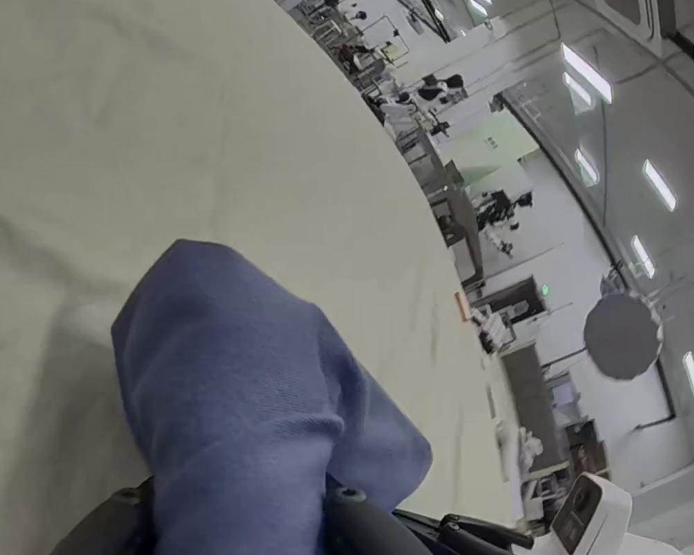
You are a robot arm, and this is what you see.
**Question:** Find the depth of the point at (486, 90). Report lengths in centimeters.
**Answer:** Approx. 710.7 cm.

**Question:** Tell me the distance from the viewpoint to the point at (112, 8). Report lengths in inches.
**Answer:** Approx. 7.0 in.

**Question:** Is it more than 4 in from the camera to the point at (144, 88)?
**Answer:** Yes.

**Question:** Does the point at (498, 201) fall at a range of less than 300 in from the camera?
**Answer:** Yes.

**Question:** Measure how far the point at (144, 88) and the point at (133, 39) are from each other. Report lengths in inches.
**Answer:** Approx. 1.9 in.

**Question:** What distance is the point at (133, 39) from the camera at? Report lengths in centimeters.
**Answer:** Approx. 18.5 cm.

